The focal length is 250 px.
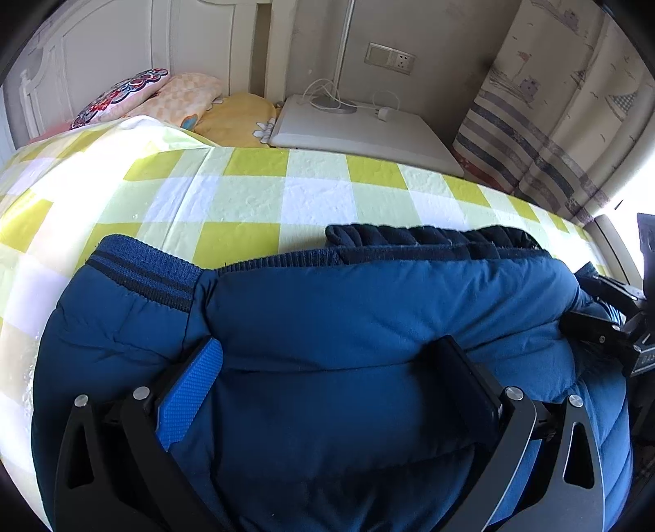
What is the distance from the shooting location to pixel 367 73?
0.664 metres

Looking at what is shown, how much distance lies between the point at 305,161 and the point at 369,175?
0.062m

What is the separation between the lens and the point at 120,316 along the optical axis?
0.084 meters

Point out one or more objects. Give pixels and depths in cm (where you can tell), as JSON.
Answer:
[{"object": "floral patterned pillow", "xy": [123, 94]}, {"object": "padded blue quilted jacket", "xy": [348, 327], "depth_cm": 9.8}, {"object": "white panelled headboard", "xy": [102, 53]}, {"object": "peach checked blanket", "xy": [184, 98], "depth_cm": 48.5}, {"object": "white bedside table", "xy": [360, 131], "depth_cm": 59.2}, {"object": "striped curtain", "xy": [532, 135]}]

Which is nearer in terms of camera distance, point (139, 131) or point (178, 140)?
point (139, 131)

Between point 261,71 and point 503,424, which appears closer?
point 503,424

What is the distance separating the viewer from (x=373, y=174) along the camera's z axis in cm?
22.6

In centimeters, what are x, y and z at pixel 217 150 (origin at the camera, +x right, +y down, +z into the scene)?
(-11.4, -12.2, 21.7)

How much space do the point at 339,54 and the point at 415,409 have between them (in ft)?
2.997

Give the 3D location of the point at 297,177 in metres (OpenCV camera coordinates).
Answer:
(-0.028, -0.080, 0.206)

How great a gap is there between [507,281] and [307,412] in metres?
0.115

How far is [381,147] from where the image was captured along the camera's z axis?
0.558m

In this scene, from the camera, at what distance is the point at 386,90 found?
0.716 meters

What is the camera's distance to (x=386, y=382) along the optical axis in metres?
0.092

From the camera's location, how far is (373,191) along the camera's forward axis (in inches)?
8.27

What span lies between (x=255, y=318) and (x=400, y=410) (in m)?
0.069

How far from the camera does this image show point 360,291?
103 mm

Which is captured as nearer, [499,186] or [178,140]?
[178,140]
